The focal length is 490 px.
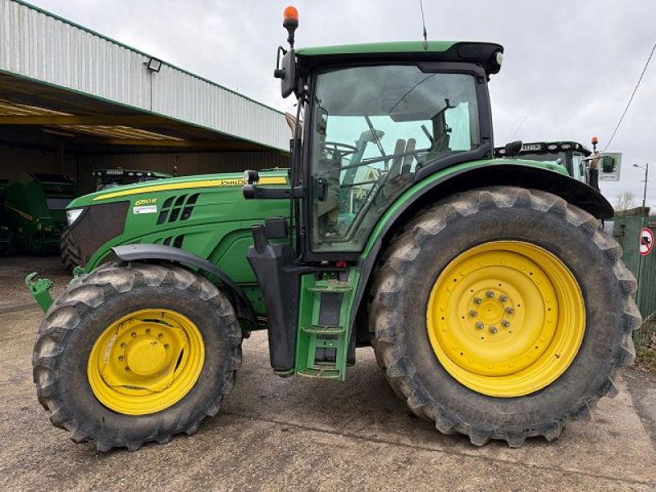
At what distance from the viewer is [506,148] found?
330cm

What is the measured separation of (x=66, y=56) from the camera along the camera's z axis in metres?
8.32

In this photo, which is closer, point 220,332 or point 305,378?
point 220,332

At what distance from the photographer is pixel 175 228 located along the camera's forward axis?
338 cm

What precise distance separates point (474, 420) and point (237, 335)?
1439mm

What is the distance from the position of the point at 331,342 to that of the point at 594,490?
1.48 meters

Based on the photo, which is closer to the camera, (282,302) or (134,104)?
(282,302)

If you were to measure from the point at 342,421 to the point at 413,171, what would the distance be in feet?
5.35

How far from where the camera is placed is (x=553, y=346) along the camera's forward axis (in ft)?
9.49

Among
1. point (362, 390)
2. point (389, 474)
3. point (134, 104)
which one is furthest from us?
point (134, 104)

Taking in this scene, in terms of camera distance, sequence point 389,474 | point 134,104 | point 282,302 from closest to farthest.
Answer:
point 389,474, point 282,302, point 134,104

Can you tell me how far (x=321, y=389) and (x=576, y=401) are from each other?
1.71 m

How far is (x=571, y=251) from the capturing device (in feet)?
8.95

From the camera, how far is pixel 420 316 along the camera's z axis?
269 cm

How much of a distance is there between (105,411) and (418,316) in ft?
5.93

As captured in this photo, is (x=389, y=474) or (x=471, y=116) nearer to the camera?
(x=389, y=474)

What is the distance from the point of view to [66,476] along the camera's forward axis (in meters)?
2.47

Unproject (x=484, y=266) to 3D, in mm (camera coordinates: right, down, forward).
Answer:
(934, 125, 2902)

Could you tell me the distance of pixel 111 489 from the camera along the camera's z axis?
7.73 ft

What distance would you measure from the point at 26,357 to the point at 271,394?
2.66 metres

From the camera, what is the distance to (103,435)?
8.67 feet

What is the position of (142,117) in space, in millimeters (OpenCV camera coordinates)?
(-4607, -3183, 12039)

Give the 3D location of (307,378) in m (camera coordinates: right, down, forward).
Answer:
(-0.17, 1.05, 3.84)
